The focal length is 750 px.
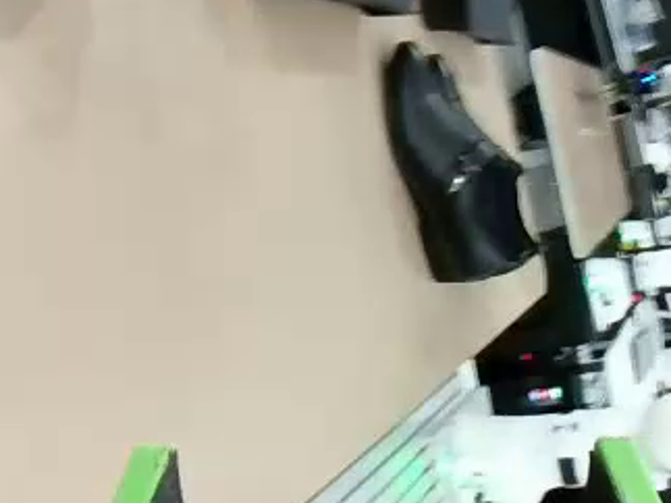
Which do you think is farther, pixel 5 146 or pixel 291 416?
pixel 291 416

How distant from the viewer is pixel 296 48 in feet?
2.125

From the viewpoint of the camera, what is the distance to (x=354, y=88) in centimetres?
73.1

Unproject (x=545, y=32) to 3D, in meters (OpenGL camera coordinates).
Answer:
(1.331, 1.411, -4.566)

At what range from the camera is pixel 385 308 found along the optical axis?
0.705 metres

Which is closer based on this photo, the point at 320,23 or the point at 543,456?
the point at 320,23

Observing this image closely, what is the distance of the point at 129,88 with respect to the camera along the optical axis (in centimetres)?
46.3

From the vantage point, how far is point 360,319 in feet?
2.165

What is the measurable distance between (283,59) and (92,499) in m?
0.396

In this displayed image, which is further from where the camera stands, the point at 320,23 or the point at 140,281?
the point at 320,23

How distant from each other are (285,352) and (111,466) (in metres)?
0.191

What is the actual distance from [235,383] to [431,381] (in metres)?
0.317

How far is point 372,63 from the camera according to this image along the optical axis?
30.65 inches

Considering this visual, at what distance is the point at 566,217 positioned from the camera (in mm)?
1997

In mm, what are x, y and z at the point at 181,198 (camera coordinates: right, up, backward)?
(-101, 35, -489)

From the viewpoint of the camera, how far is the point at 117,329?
42.1 cm

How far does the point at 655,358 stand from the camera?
2858mm

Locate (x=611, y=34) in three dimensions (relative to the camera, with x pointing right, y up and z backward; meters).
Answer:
(1.601, 1.277, -4.079)

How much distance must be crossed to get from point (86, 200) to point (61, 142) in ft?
0.119

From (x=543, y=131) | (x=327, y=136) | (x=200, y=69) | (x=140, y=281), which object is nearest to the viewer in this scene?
(x=140, y=281)

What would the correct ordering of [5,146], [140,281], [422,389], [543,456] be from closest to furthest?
[5,146] < [140,281] < [422,389] < [543,456]

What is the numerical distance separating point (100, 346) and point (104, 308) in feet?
0.072

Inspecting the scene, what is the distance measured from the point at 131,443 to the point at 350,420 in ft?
0.798
